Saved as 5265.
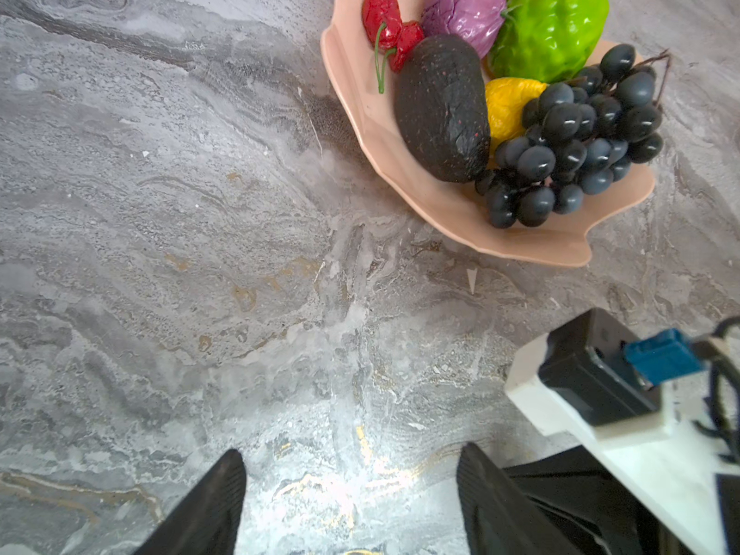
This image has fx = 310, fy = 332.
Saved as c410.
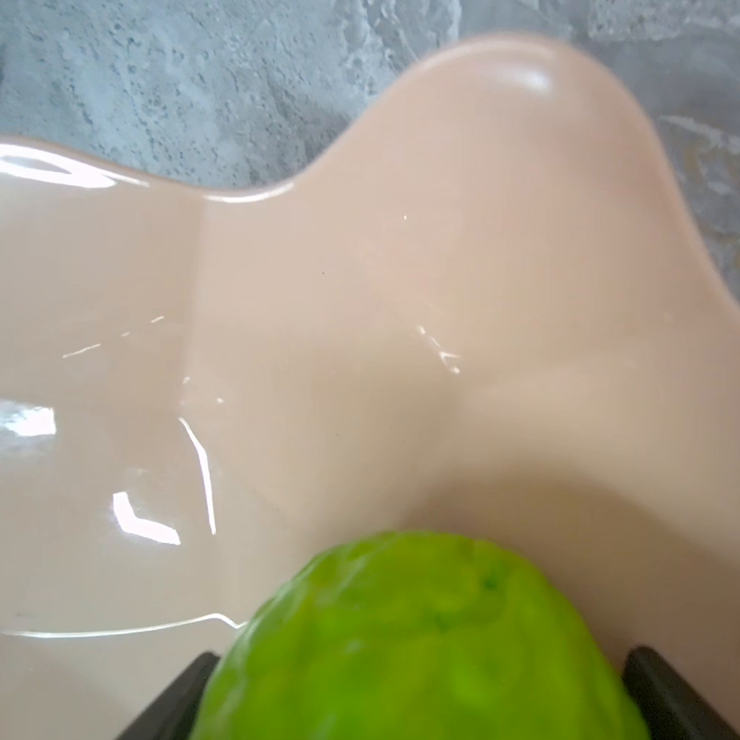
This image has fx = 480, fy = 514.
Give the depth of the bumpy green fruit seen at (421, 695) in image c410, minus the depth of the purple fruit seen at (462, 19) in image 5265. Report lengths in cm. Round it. -14
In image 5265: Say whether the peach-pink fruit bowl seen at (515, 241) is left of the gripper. no
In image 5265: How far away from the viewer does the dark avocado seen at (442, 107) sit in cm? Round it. 20
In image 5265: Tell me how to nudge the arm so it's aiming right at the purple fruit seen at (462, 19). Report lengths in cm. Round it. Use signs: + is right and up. (+8, +14)
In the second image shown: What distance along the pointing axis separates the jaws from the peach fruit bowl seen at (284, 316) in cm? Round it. 3
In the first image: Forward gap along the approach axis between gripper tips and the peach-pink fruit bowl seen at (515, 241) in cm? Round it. 13
